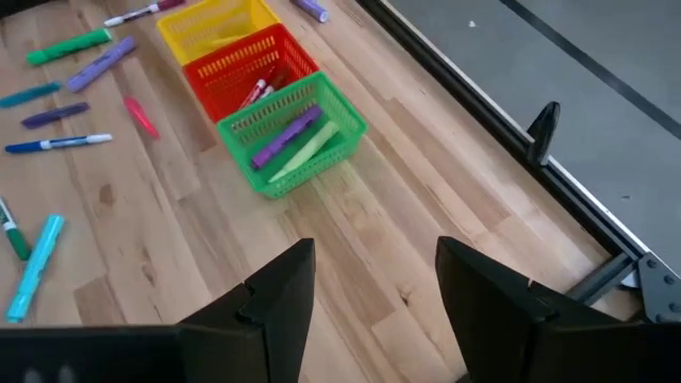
Tell me: point <568, 157> or point <86, 316>, which is nearer the camera?
point <86, 316>
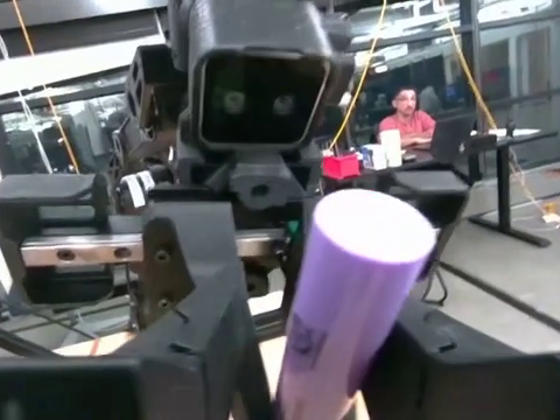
Tell me: point <455, 272> or point <321, 393>, which is nearer the camera?
point <321, 393>
